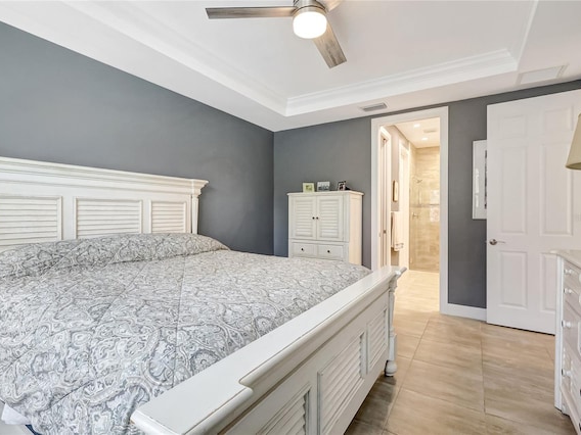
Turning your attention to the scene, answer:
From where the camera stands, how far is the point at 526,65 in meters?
2.54

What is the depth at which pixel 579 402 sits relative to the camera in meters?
1.39

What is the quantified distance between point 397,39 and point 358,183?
1.77m

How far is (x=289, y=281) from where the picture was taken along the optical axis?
1462mm

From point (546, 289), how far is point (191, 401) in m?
3.36

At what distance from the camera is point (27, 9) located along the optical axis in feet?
6.11

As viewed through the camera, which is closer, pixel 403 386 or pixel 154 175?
pixel 403 386

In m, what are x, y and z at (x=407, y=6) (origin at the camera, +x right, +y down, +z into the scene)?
(0.80, -1.45, 2.08)

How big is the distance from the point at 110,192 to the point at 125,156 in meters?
0.40

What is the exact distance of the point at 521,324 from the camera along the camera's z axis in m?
2.87

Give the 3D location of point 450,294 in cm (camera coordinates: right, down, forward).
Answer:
(176, 85, 334)

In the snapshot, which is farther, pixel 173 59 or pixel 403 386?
pixel 173 59

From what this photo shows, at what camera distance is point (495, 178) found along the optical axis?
301 cm

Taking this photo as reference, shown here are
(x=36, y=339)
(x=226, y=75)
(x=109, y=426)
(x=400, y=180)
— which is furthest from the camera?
(x=400, y=180)

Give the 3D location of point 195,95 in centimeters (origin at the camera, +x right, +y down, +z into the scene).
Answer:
(-101, -129, 314)

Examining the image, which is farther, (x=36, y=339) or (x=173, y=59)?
(x=173, y=59)

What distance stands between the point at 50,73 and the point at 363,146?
321 cm

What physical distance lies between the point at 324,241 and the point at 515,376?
214 cm

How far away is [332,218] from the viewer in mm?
3667

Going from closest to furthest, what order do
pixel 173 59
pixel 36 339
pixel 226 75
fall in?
pixel 36 339
pixel 173 59
pixel 226 75

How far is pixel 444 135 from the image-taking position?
3.36 meters

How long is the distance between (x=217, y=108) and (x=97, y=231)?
1.95 m

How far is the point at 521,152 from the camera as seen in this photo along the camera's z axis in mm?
2894
